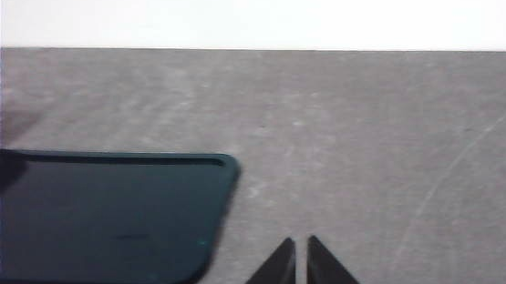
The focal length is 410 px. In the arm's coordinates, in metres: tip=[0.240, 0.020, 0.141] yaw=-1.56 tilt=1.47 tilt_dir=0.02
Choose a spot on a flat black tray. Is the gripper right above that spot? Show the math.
Flat black tray: at (109, 218)
Going straight down, the gripper lands: below the image
Gap right in the image ≈ -0.159 m
Gap up in the image ≈ 0.170 m
Image right, in the arm's axes = (cos(yaw), sin(yaw)) = (cos(-1.56), sin(-1.56)) = (0.011, -1.000)
Image up, in the arm's axes = (-sin(yaw), cos(yaw)) = (1.000, 0.011)
Move = gap right × image right + gap up × image up = -0.159 × (0.011, -1.000) + 0.170 × (1.000, 0.011) = (0.168, 0.161) m
Target = tip + move = (0.240, 0.020) + (0.168, 0.161) = (0.408, 0.181) m
Length of the move = √(0.168² + 0.161²) = 0.233 m
Lined up (within 0.02 m)? 0.233 ≥ 0.02, so no
